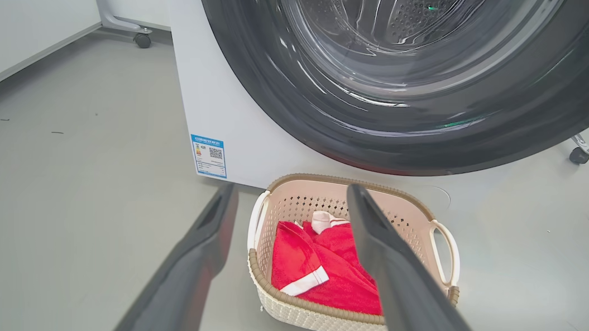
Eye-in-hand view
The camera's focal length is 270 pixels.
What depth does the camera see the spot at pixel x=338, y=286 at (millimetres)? Estimated at 383 millimetres.
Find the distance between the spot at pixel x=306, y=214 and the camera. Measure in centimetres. It's roughly 48.4 centimetres from the lens.
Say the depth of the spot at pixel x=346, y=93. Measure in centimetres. 37.0 centimetres or so.
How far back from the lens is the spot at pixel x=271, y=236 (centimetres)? Depth: 42.2 centimetres.
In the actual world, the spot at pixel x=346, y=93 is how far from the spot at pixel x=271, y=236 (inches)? The distance is about 9.4 inches.
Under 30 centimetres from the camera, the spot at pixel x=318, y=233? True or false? false
